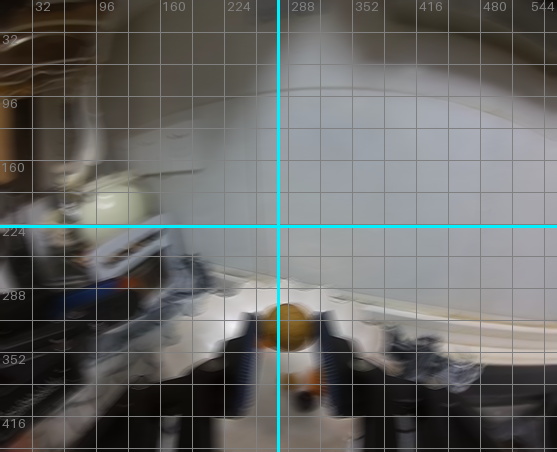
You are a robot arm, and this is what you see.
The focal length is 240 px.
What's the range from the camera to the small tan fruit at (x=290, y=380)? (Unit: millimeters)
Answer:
255
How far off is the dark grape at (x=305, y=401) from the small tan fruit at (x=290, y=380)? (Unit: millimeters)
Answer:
38
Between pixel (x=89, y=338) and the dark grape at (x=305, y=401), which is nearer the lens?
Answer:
pixel (x=89, y=338)
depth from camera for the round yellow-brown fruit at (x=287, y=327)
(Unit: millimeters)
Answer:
109
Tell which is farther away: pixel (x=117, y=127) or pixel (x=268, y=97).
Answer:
pixel (x=117, y=127)
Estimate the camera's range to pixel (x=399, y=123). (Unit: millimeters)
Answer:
256
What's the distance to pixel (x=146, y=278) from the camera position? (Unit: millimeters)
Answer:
415
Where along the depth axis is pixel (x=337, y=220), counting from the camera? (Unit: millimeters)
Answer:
338
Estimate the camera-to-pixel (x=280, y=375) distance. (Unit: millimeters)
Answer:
279
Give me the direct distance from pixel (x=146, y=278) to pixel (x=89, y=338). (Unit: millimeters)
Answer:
380
